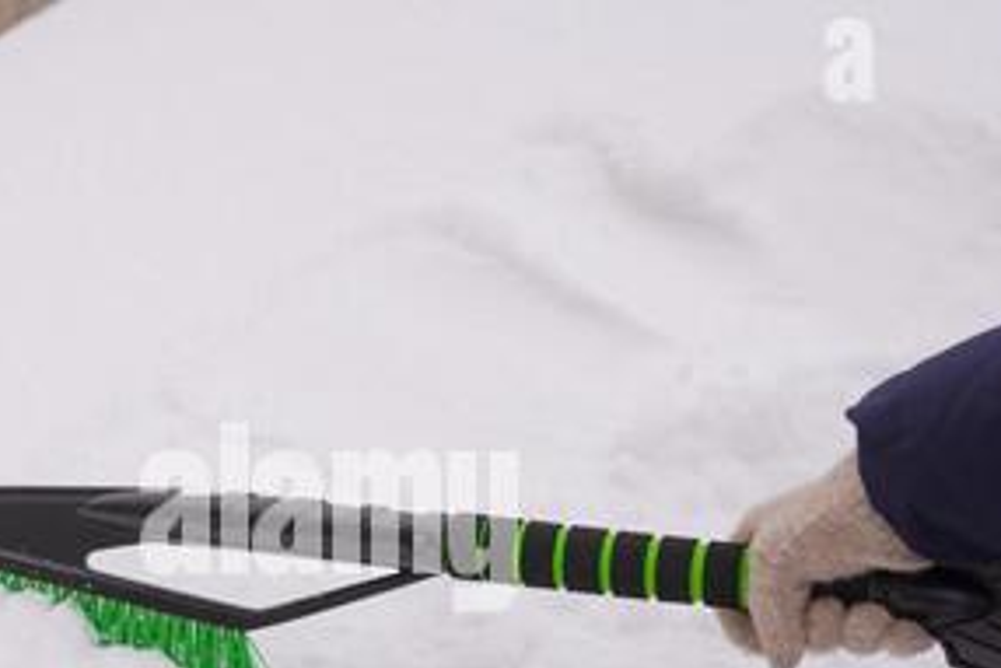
Operator: Quick check: the green and black striped grip wider than 0.06 meters?
Robot: No
